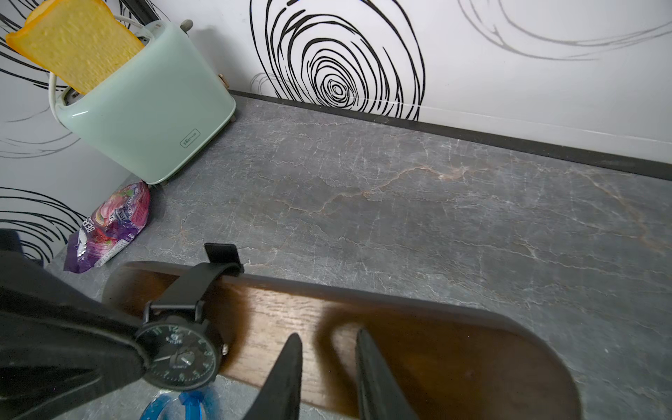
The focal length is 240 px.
Operator: Looking at this photo, what's the depth of pixel column 193, row 174 in mm?
Robot: Around 448 mm.
Operator: Which lies at a shorter distance from the camera: pixel column 305, row 47 or pixel column 504, row 134?
Robot: Going with pixel column 504, row 134.
Operator: What depth does the camera see pixel column 530, row 346 at in mm?
Robot: Estimated at 81 mm.
Operator: Where along the depth axis is pixel column 460, row 254, counting from the camera in mm?
Robot: About 247 mm from the camera.
Operator: Which is nearer to the camera, would you say: pixel column 371, row 401 or pixel column 198, row 319?
Robot: That would be pixel column 371, row 401.
